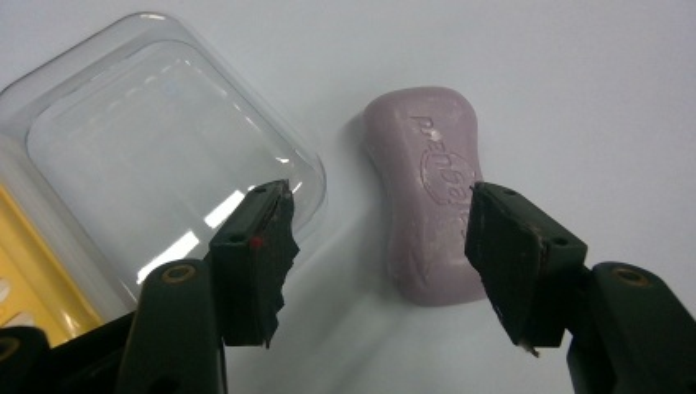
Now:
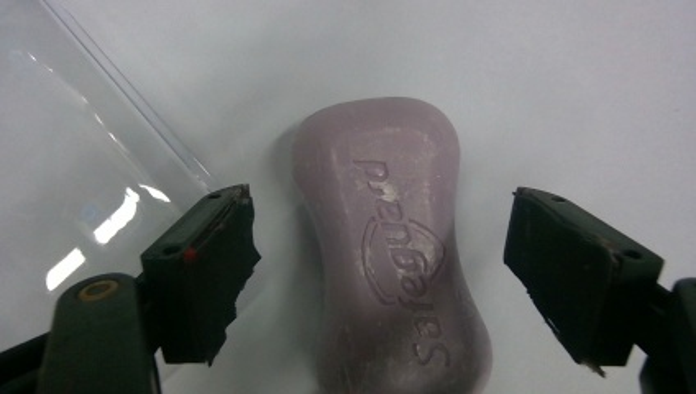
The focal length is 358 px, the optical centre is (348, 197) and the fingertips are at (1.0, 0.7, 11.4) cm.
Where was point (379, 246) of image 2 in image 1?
[431, 168]
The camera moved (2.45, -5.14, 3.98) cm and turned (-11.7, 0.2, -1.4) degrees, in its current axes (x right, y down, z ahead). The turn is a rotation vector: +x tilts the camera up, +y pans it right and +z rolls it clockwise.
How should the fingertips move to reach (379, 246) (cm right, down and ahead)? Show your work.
In image 1: (431, 168)
Lens distortion: small
With the camera's turn undone = (431, 168) rotated by (11.7, -0.2, 1.4) degrees = (434, 94)
Shift in y = 94 - 246 = -152 px
Pixels from centre = 94 - 197 = -103 px
Depth = (focal length · move down - pixels from centre · move ahead) / shift = (358 · (-5.14) - (-103) · 3.98) / (-152) = (-1840.12 - (-409.94)) / (-152) = -1430.18 / (-152) = 9.4 cm
Right of the camera = (x - centre x) · depth / focal length = (379 - 348) · 9.4 / 358 = 0.8 cm
Down from the camera = (y - centre y) · depth / focal length = (246 - 197) · 9.4 / 358 = 1.3 cm
Offset = (right, down, depth) - fingertips = (0.8, 1.3, 9.4) - (1.0, 0.7, 11.4) = (-0.2, 0.6, -2.0) cm
Would the fingertips close on that exact spot? yes
